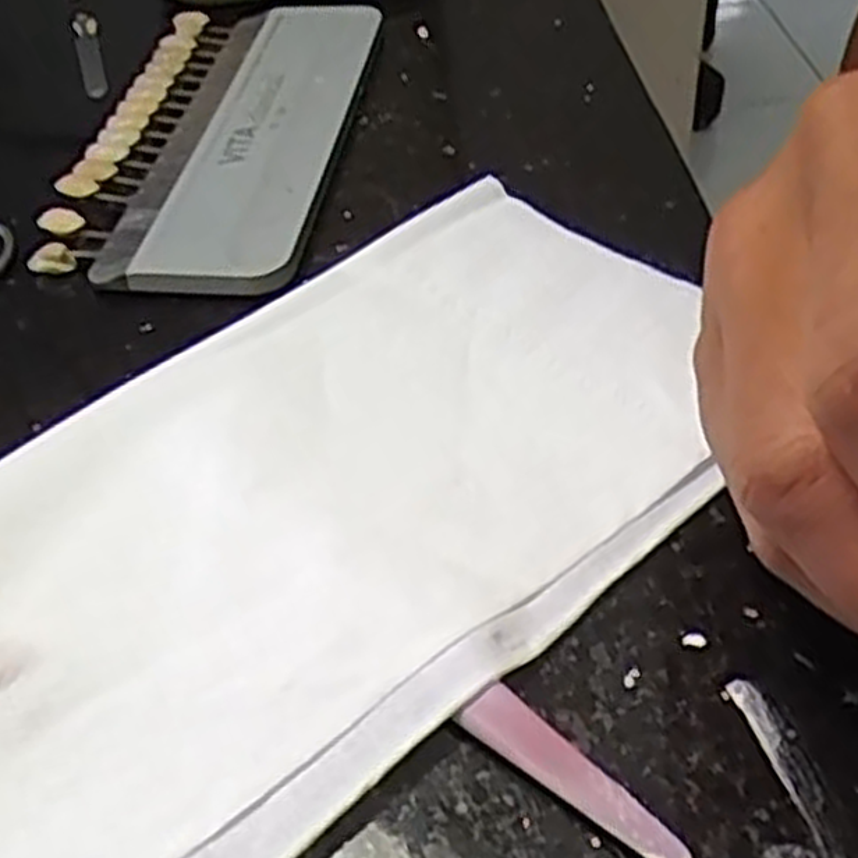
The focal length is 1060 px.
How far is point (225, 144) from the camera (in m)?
0.291
